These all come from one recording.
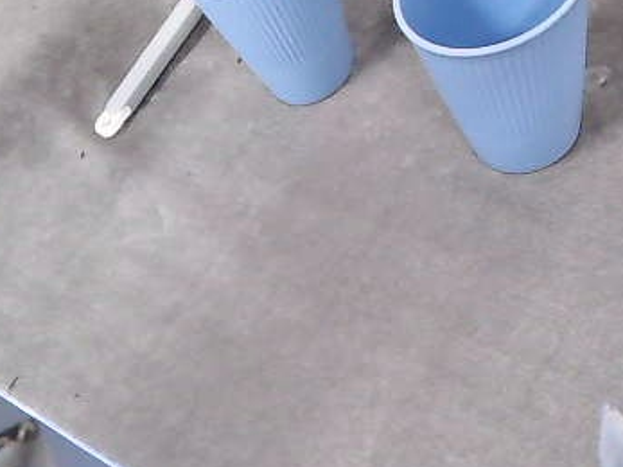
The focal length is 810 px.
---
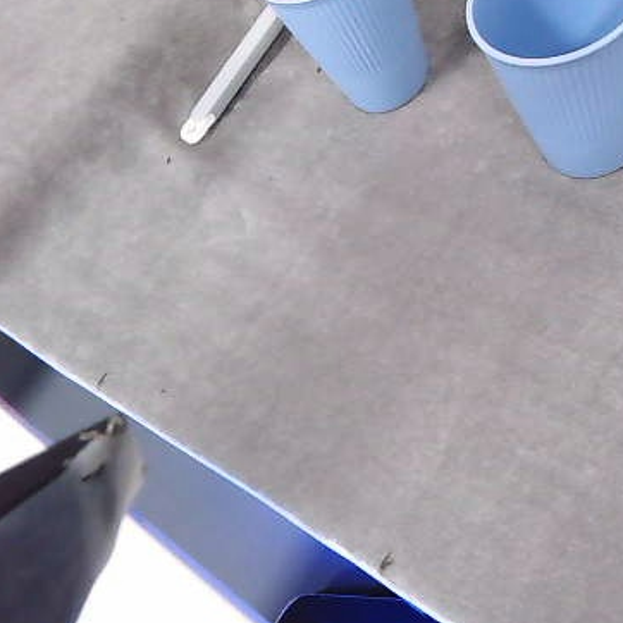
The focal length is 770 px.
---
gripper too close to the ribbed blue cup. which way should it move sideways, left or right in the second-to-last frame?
left
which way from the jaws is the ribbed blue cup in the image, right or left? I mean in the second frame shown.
right
